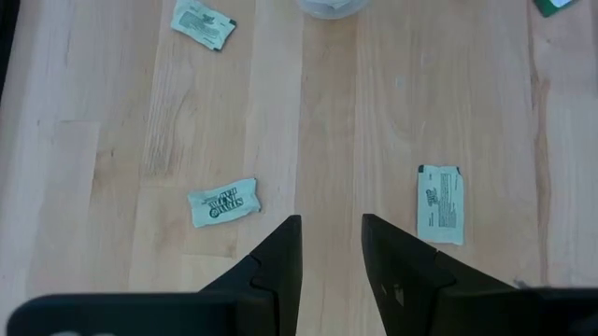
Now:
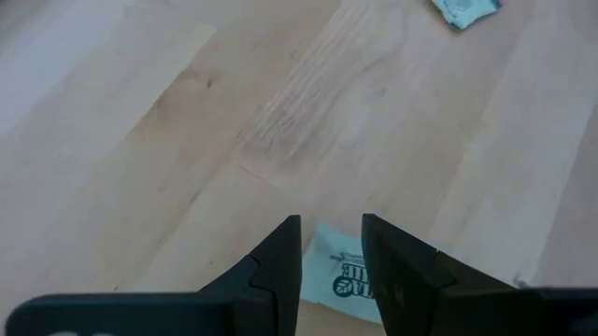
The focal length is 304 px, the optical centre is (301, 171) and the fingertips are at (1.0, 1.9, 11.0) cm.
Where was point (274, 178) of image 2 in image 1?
[165, 183]
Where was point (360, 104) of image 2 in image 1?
[187, 122]
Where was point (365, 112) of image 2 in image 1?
[192, 126]
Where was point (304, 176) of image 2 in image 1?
[177, 175]
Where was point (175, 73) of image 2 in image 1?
[93, 157]
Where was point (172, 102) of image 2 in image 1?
[100, 172]
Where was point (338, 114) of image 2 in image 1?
[179, 135]
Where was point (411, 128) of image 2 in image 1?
[216, 122]
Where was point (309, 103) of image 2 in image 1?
[163, 137]
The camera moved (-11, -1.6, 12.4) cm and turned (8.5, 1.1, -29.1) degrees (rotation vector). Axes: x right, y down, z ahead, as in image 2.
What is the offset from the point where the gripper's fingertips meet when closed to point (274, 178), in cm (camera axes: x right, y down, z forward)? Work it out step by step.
Match in image 1: (165, 183)
Lens distortion: small
Corrected for the turn = (165, 183) rotated by (-8.5, -1.1, 29.1) degrees = (158, 157)
Parallax in x = 158 - 274 = -116 px
Pixels from centre = 158 - 301 = -143 px
Depth = (focal length * move right - pixels from centre * move ahead) / parallax = (304 * (-11) - (-143) * 12.4) / (-116) = (-3344 - (-1773.2)) / (-116) = -1570.8 / (-116) = 13.5 cm
Right of the camera = (x - centre x) * depth / focal length = (274 - 301) * 13.5 / 304 = -1.2 cm
Down from the camera = (y - centre y) * depth / focal length = (178 - 171) * 13.5 / 304 = 0.3 cm
Offset = (right, down, depth) - fingertips = (-1.2, 0.3, 13.5) - (1.0, 1.9, 11.0) = (-2.2, -1.6, 2.5) cm
Would closing now pinch that exact spot? no
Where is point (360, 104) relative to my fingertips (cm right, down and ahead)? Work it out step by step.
Match in image 1: (187, 122)
Lens distortion: small
Corrected for the turn = (187, 122) rotated by (-8.5, -1.1, 29.1) degrees = (210, 116)
Parallax in x = 210 - 360 = -150 px
Pixels from centre = 210 - 301 = -91 px
Depth = (focal length * move right - pixels from centre * move ahead) / parallax = (304 * (-11) - (-91) * 12.4) / (-150) = (-3344 - (-1128.4)) / (-150) = -2215.6 / (-150) = 14.8 cm
Right of the camera = (x - centre x) * depth / focal length = (360 - 301) * 14.8 / 304 = 2.9 cm
Down from the camera = (y - centre y) * depth / focal length = (104 - 171) * 14.8 / 304 = -3.3 cm
Offset = (right, down, depth) - fingertips = (2.9, -3.3, 14.8) - (1.0, 1.9, 11.0) = (1.9, -5.2, 3.8) cm
Would closing now pinch that exact spot? no
